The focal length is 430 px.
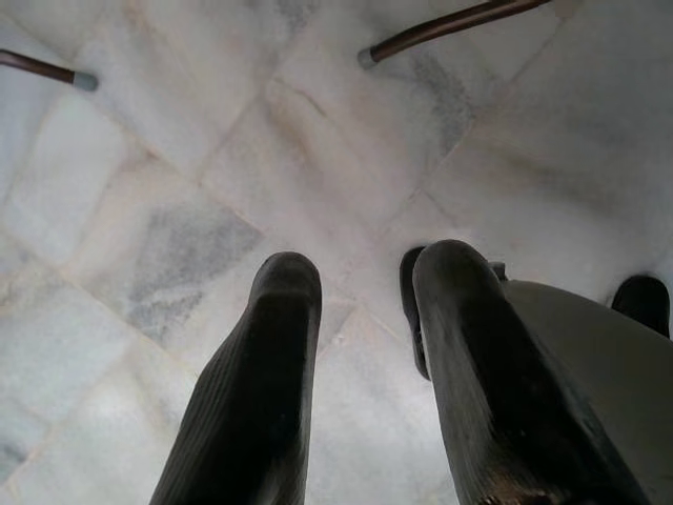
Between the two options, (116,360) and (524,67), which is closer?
(524,67)

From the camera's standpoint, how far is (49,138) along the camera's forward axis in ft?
2.19

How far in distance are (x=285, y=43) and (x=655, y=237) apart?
1.957ft

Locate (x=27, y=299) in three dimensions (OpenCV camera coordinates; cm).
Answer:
(-50.6, 7.8, 68.6)

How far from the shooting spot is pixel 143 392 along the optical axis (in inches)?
26.62

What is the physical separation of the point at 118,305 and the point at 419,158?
517mm

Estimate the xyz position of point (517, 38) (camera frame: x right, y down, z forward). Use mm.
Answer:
(248, -298, 596)

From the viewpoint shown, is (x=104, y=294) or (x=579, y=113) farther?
(x=104, y=294)

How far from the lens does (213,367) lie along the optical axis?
8.4 centimetres

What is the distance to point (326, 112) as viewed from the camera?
2.059 feet

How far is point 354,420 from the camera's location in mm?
645

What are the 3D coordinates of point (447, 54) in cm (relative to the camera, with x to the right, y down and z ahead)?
(15.2, -28.0, 60.6)

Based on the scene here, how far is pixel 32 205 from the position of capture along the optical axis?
67.7 centimetres

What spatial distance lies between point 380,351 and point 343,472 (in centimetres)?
19.7

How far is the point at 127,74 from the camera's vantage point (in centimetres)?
65.0

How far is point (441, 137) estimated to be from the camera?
2.018 feet

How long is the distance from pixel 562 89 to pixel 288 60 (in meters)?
0.39

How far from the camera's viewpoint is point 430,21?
569 millimetres

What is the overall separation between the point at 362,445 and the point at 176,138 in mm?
546

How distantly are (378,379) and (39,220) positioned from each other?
0.59m
